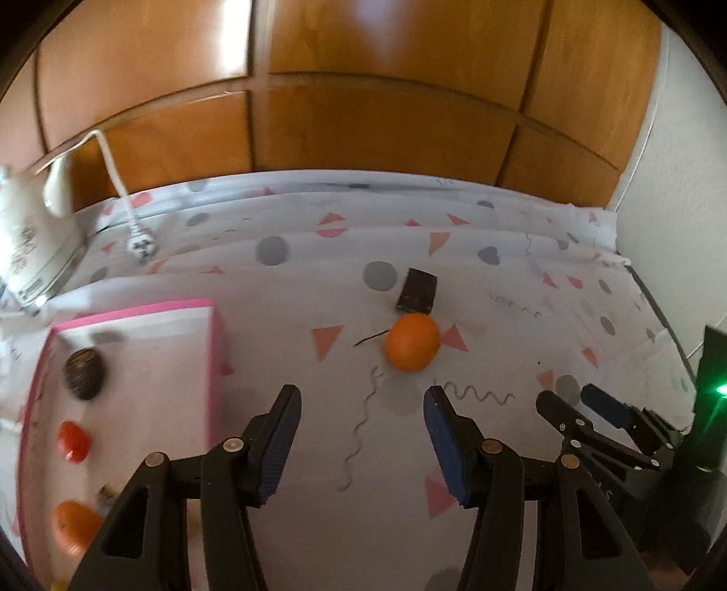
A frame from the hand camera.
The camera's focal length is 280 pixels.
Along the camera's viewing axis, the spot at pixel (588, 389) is 0.171 m out.
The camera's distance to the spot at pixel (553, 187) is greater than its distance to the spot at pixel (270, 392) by 0.234 m.
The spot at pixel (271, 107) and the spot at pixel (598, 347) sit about 0.485 m from each other.
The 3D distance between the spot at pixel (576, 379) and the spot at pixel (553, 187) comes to 0.407 m.
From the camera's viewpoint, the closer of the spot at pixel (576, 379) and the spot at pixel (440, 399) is the spot at pixel (440, 399).
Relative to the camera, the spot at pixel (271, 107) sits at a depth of 0.262 m.
